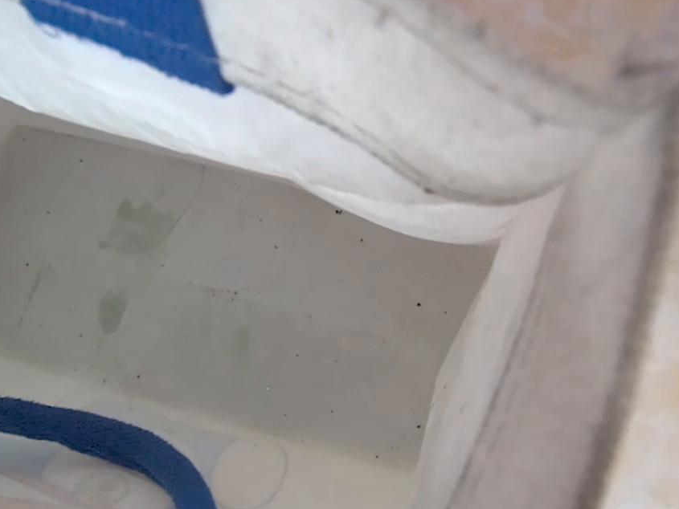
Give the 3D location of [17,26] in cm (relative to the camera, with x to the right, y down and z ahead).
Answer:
(-5.9, -3.9, 10.9)

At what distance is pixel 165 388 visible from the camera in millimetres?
327

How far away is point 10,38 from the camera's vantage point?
0.115 metres

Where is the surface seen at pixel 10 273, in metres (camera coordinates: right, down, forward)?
(-0.195, 0.011, 0.354)

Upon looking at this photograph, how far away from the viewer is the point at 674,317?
26.6 cm

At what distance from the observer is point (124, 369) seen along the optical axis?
1.094 ft

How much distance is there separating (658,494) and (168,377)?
27.6 cm

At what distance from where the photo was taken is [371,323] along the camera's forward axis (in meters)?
0.294

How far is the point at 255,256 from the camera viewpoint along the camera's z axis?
31.6 cm

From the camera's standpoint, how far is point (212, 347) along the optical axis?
0.319m

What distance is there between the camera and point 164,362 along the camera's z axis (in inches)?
12.87

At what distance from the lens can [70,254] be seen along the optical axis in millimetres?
346

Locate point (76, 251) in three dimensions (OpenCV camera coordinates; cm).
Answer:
(-15.3, -0.1, 34.5)
